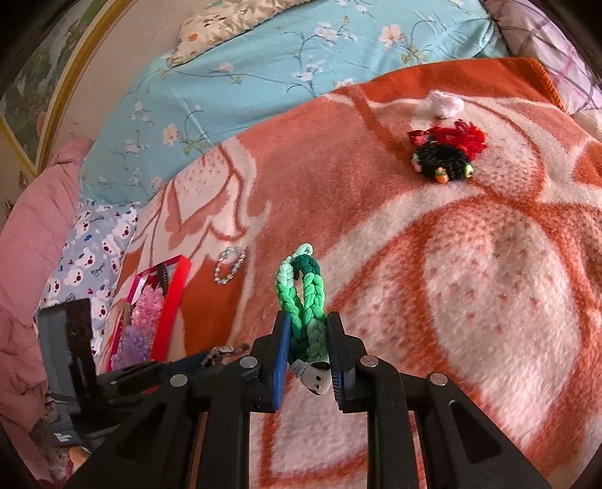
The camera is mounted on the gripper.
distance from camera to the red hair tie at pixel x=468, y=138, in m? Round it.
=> ~0.19 m
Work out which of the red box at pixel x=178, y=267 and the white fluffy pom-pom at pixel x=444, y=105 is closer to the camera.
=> The white fluffy pom-pom
